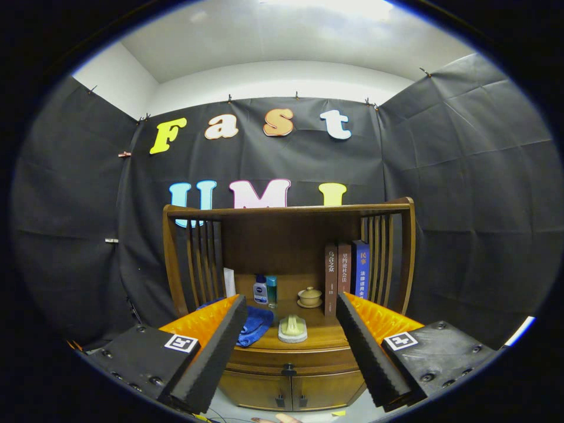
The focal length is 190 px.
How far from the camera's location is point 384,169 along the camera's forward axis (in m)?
1.136

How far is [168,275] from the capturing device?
0.360 metres

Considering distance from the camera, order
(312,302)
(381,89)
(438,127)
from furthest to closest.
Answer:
(381,89) → (438,127) → (312,302)

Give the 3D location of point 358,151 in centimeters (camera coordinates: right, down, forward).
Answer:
(50.4, -46.2, 115.5)

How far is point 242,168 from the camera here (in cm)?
112.4

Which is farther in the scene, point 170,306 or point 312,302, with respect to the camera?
point 170,306

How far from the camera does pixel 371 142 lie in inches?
46.30

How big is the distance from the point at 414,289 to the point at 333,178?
880mm

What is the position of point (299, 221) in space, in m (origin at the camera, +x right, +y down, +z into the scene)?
(0.063, 0.041, 0.704)

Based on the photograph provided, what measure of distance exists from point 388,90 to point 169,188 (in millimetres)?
2185

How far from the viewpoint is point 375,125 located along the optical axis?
121.6 cm

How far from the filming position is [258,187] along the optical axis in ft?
3.613

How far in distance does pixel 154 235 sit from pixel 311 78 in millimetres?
1993

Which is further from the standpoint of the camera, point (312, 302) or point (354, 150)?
point (354, 150)

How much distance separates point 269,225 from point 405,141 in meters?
1.052

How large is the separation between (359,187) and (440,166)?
0.527 meters

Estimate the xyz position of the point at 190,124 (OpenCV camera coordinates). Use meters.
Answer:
(-0.689, -0.747, 1.185)

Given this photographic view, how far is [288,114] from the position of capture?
48.29 inches

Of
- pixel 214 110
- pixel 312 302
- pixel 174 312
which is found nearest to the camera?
pixel 312 302

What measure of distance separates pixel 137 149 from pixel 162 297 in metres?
1.290

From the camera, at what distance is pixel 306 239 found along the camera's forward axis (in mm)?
693

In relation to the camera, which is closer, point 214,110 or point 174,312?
point 174,312

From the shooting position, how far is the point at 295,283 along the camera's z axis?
678 millimetres
